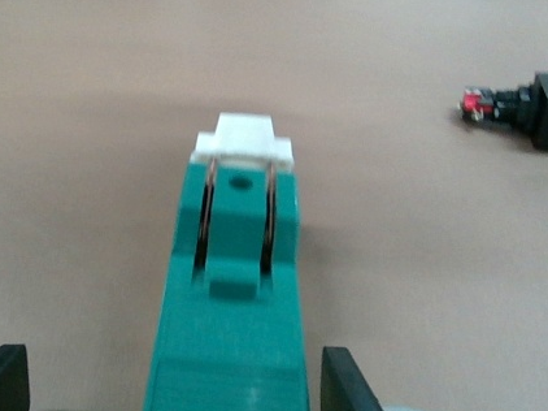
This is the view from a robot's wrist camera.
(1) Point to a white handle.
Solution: (242, 138)
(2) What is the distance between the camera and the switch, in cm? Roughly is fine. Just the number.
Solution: 14
